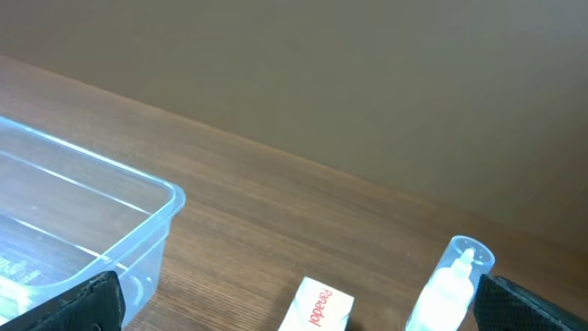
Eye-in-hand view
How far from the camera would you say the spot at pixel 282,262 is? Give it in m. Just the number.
0.400
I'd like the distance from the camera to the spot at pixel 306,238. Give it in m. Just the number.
0.447
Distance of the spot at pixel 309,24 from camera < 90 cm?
Yep.
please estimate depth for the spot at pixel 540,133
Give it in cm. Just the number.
52.8
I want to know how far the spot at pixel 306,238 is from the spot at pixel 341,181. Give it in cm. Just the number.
18.0
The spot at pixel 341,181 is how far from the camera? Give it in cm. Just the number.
60.4
